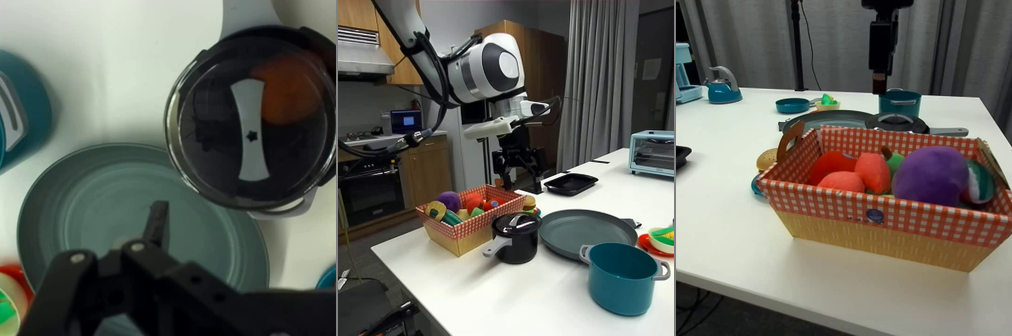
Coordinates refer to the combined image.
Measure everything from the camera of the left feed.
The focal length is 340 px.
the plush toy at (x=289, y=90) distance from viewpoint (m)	0.205
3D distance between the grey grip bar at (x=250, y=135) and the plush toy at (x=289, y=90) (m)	0.036
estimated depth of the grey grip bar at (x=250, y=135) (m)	0.212
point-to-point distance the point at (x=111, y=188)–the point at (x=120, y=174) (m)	0.021
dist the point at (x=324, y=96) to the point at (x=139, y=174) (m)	0.189
